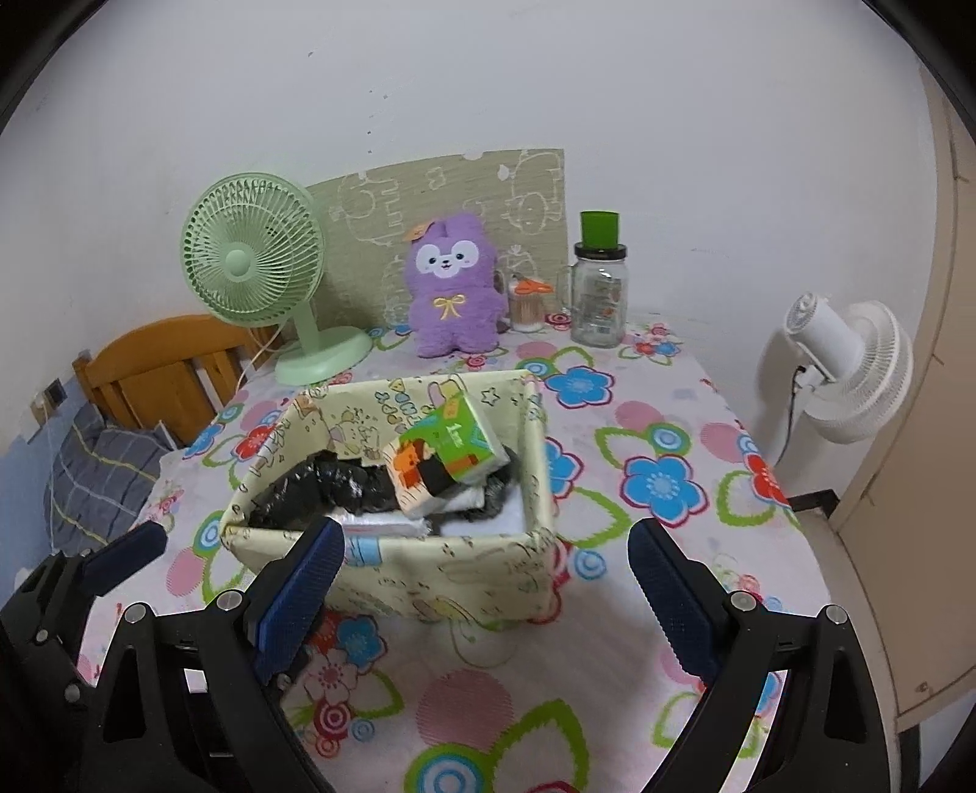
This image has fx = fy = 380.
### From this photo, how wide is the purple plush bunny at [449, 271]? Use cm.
12.3

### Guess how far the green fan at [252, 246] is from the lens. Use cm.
35.1

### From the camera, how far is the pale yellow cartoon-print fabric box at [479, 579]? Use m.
0.182

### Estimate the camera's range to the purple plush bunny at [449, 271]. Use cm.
49.2

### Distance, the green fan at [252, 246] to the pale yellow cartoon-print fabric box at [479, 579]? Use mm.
433

